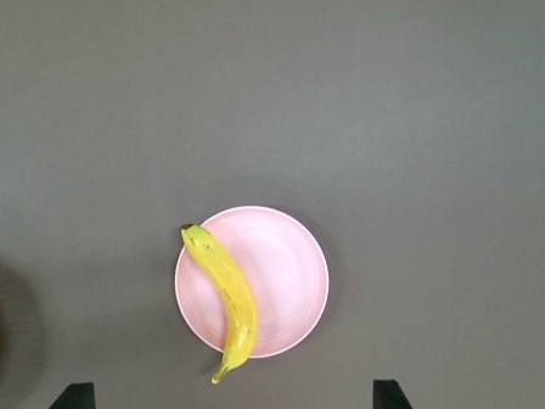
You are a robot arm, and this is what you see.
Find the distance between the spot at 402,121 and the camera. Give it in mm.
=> 617 millimetres
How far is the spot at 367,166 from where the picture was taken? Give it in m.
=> 0.619 metres
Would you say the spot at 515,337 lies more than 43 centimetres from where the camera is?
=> yes
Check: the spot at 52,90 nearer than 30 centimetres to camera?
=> no
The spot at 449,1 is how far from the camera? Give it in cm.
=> 61.2 centimetres
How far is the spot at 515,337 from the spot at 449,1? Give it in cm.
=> 45.0 centimetres
